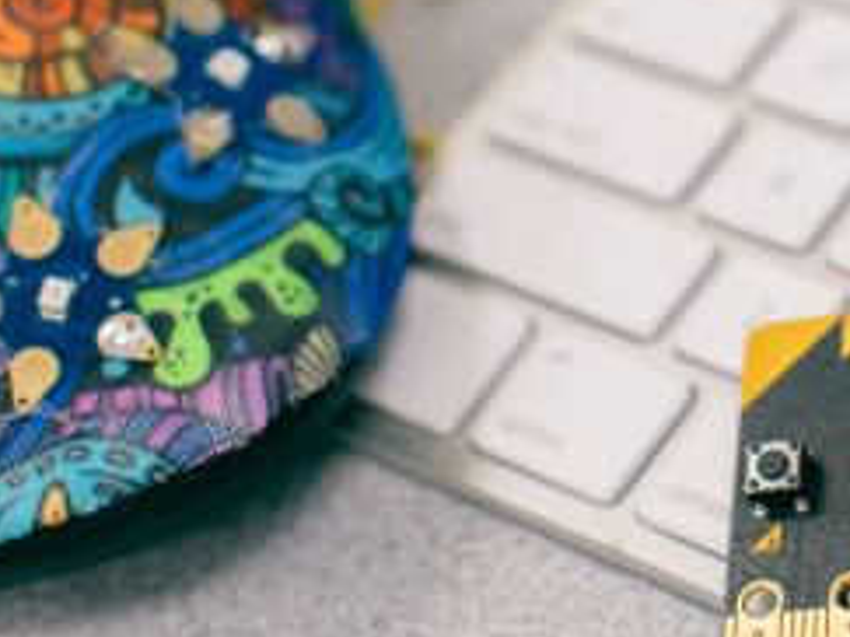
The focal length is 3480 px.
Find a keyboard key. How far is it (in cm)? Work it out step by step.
Position in the image: (564, 243)
Edges: (438, 194), (690, 288)
Apparent size = √((690 − 438)² + (288 − 194)²) = 269 px
Actual size ≈ 3.4 cm
Distance from the camera = focal length × actual size / apparent size = 3480 × 3.4 / 269 = 44.0 cm
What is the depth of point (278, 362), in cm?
40.5
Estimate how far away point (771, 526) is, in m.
0.393
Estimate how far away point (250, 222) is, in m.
0.414
